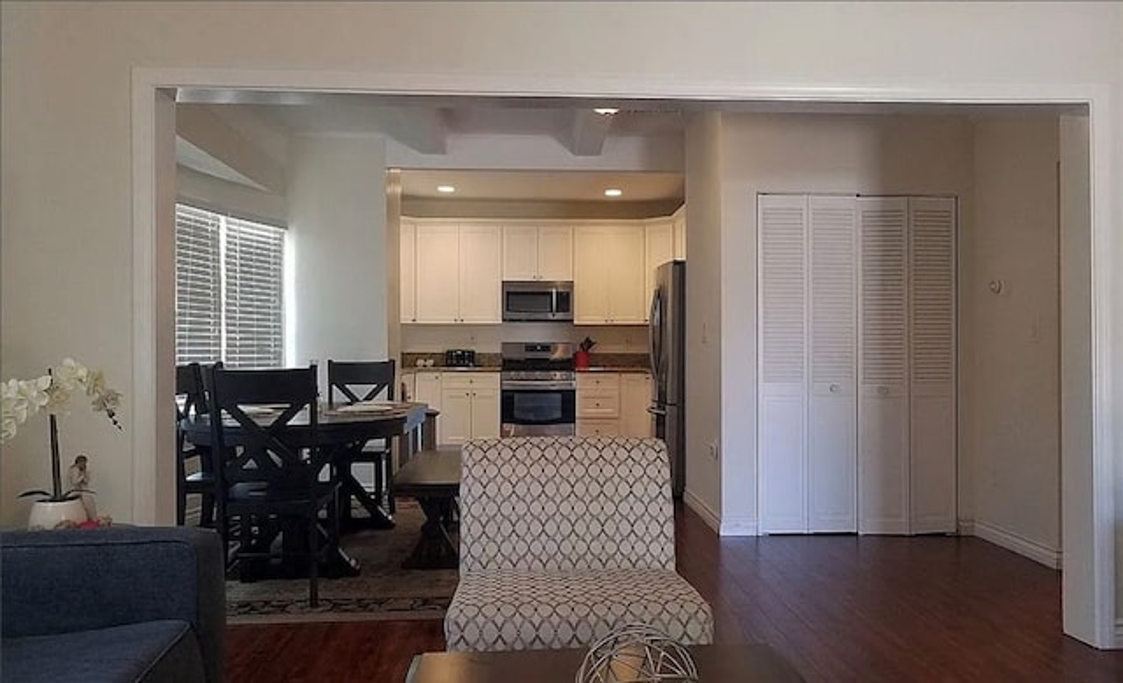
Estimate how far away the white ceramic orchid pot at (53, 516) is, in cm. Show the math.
Edges: (28, 517), (86, 514)
Physical size ≈ 16.3 cm
Size in pixels = sqrt((86 - 28)^2 + (517 - 514)^2) = 58 px
Focal length ≈ 820 px
Depth = focal length * physical size / size in pixels = 820 * 16.3 / 58 = 230.4 cm
